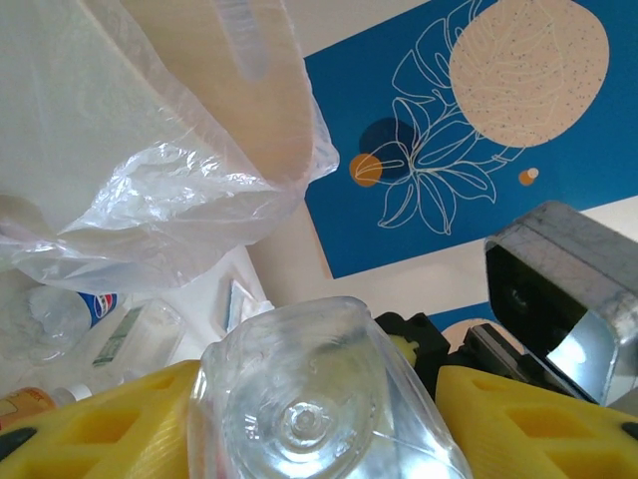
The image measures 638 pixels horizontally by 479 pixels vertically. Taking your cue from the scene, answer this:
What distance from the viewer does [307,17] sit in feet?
2.262

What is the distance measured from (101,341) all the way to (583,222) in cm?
43.5

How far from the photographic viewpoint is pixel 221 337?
61.0 cm

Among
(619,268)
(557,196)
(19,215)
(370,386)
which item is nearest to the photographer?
(370,386)

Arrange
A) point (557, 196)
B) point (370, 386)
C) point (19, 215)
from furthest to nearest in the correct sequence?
point (557, 196) → point (19, 215) → point (370, 386)

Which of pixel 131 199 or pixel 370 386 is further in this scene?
pixel 131 199

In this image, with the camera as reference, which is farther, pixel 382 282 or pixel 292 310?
pixel 382 282

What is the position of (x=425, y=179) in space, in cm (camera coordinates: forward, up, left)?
(71.6, 10.9, -19.3)

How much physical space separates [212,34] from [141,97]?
0.809 feet

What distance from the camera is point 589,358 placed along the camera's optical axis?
0.357 feet

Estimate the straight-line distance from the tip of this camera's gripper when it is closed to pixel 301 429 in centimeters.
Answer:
1.9

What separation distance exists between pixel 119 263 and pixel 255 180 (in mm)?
94

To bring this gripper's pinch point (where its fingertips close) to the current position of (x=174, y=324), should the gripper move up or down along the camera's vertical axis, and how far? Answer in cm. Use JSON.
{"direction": "down", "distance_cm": 7.6}

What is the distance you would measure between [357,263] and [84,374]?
51.7cm

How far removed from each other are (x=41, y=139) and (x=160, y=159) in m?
0.033

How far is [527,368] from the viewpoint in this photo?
151 mm

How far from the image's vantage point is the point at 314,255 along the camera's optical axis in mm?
802

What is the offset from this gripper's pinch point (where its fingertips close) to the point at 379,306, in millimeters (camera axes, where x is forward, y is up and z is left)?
(707, -103, -120)

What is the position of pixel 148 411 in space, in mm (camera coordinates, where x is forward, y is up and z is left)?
(69, -31, 31)

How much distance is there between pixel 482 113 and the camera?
0.667 m

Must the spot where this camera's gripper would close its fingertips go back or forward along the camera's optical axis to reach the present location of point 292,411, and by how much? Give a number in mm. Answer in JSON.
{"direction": "back", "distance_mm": 18}

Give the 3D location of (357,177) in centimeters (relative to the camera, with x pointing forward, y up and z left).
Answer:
(74.2, 11.7, -7.1)

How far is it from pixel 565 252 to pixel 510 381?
0.046 metres

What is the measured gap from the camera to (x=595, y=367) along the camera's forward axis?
4.25 inches

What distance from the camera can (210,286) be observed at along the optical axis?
621mm

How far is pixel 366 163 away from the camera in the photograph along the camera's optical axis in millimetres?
732

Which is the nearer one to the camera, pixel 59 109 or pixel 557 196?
pixel 59 109
